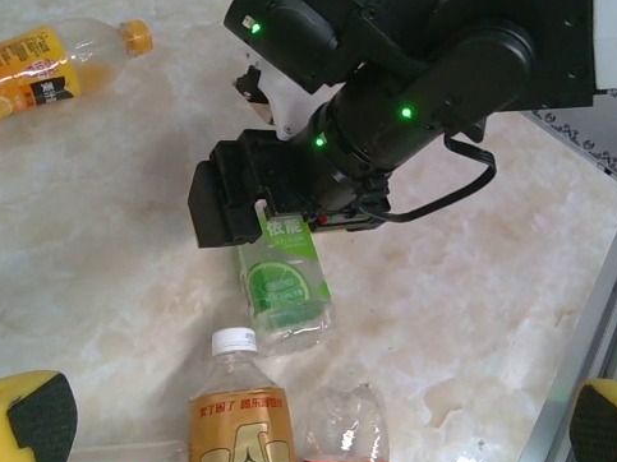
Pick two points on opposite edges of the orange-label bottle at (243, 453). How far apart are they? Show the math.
Physical size ~ 6.1 cm
Opposite edges: (190, 453), (293, 453)
Apparent size = 293 - 190 = 103 px
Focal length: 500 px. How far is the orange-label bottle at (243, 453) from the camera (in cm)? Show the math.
Distance from the camera = focal length * physical size / apparent size = 500 * 6.1 / 103 = 29.6 cm
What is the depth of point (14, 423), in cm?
7.8
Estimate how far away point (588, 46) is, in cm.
18.2
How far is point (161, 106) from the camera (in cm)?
47.6
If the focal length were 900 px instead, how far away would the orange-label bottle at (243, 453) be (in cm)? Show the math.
Distance from the camera = focal length * physical size / apparent size = 900 * 6.1 / 103 = 53.3 cm
